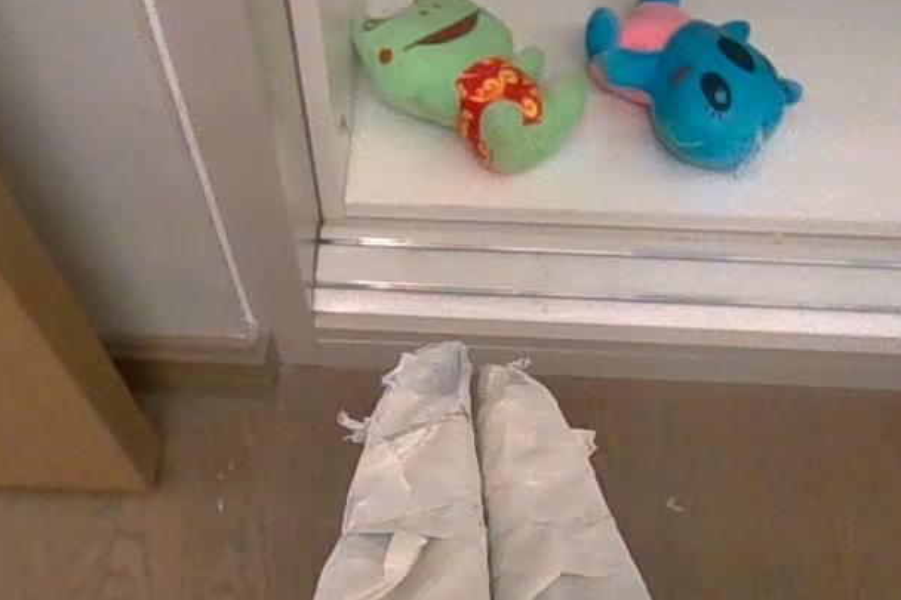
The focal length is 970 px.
1. Before I pick it up, is the green plush toy located at (x=452, y=74) wider than 200 mm? Format: JSON
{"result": false}
2. Please estimate the real-world length of the green plush toy located at (x=452, y=74), taking its longest visible dimension. Report lengths in millimeters. Format: JSON
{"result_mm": 179}
3. Taking depth into account, what's the distance between the blue plush toy located at (x=683, y=64) and the green plush toy located at (x=452, y=74), in millimeters? Format: JSON
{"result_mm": 175}
4. depth of the blue plush toy located at (x=683, y=64)
Report lengths in millimeters. Format: JSON
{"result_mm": 728}
5. If I'm looking through this camera, how far away is the green plush toy located at (x=452, y=74), in millimeters? Format: JSON
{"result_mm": 753}
